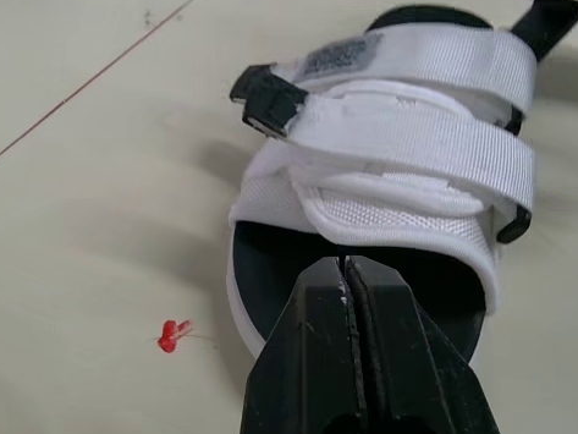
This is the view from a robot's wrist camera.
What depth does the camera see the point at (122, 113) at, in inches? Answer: 9.9 in
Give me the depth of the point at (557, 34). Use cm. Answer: 20.6 cm
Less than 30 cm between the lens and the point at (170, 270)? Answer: yep
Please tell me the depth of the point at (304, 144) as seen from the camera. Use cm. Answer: 14.4 cm
